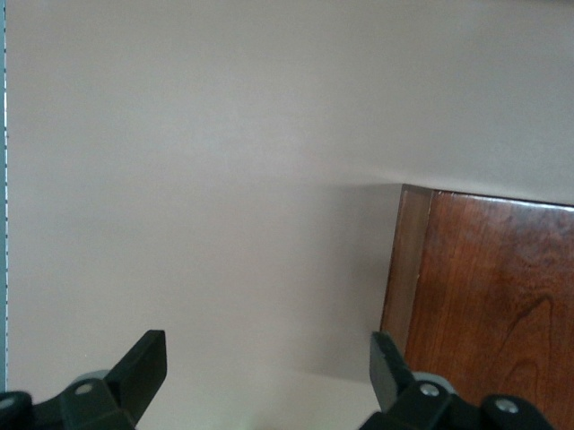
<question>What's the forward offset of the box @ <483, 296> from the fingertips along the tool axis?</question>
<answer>273 mm</answer>
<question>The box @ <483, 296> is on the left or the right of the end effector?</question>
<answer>Right</answer>
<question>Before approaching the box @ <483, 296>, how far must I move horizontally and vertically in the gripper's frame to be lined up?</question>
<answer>Right: 258 mm, down: 62 mm</answer>
